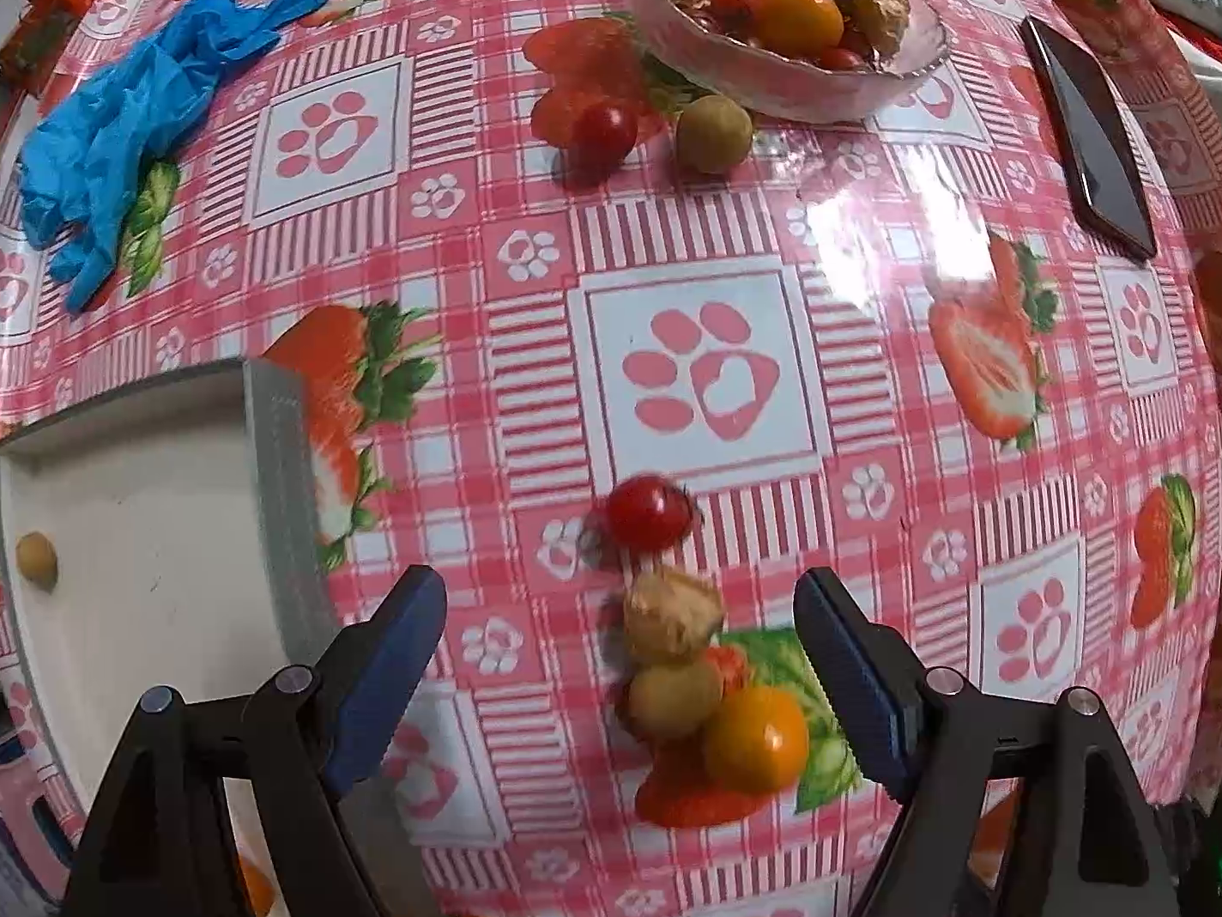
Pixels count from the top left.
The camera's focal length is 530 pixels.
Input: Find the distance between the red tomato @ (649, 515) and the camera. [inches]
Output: 5.6
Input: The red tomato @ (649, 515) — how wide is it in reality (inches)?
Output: 0.9
